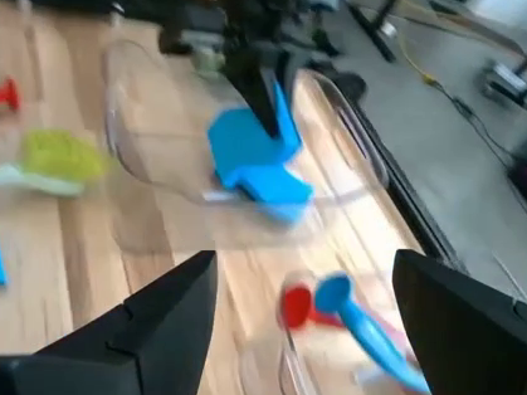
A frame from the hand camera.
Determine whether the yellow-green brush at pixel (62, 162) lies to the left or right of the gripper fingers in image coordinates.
Left

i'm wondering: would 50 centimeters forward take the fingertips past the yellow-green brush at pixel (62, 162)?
Yep

